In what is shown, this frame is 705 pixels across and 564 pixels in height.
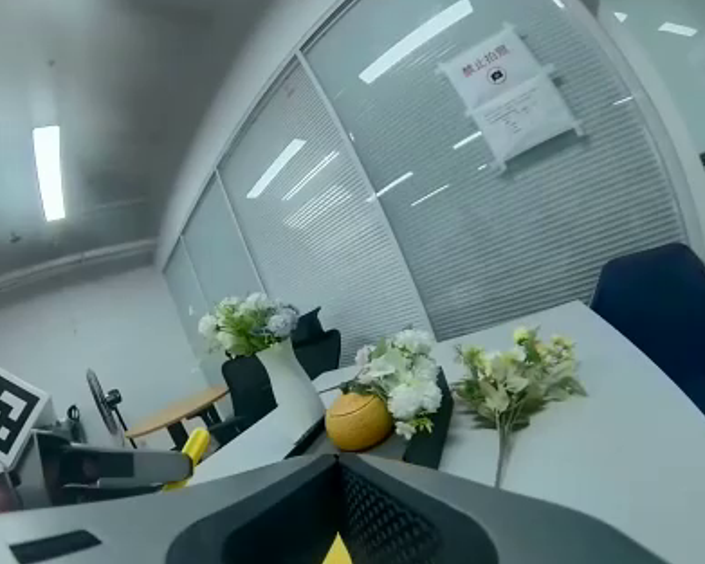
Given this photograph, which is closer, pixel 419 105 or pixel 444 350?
pixel 444 350

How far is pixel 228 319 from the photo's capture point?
0.453m

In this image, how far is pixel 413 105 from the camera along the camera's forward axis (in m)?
1.068

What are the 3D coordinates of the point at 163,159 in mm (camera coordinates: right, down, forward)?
(-2070, -1432, 2583)

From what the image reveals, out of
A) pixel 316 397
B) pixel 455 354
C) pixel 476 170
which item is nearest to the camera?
pixel 316 397

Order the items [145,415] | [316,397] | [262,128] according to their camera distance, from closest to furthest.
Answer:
[316,397] → [262,128] → [145,415]

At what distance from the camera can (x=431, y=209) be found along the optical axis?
112.7 cm

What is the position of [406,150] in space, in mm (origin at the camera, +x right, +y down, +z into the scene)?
(232, -569, 1133)

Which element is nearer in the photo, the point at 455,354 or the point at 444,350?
the point at 455,354

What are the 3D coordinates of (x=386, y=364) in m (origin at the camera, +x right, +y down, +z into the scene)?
(0.049, 0.116, 0.370)

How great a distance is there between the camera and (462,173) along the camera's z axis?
40.28 inches

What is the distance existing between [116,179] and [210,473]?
3.626 meters

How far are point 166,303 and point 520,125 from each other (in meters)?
4.146

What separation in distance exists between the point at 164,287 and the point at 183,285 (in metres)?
0.730

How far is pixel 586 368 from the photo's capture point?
14.37 inches

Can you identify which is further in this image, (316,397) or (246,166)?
(246,166)

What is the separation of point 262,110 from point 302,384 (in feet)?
5.858

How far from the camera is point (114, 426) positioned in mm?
2041

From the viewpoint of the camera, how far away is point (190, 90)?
2042mm

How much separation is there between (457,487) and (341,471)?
44 millimetres

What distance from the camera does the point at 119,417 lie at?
214.1 cm

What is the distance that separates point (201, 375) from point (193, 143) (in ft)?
9.382

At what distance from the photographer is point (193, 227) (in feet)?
8.180
